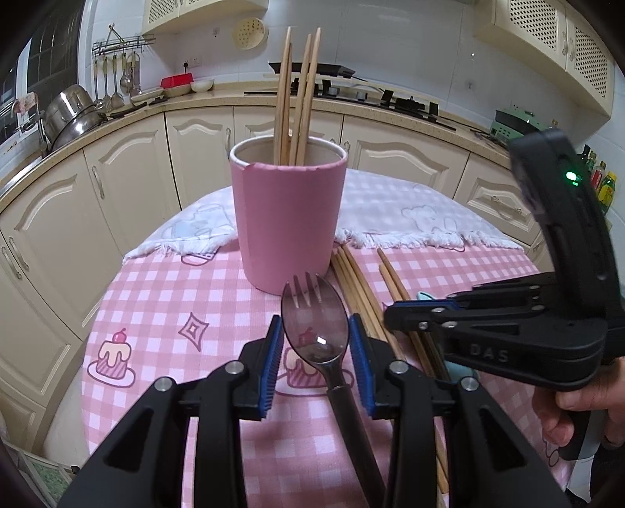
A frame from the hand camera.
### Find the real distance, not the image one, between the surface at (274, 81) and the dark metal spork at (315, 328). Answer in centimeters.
144.0 cm.

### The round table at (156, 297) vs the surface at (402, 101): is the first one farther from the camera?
No.

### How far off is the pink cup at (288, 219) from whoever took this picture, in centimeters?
14.7 cm.

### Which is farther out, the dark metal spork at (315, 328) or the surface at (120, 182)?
The surface at (120, 182).

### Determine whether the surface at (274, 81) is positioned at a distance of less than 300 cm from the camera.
Yes.

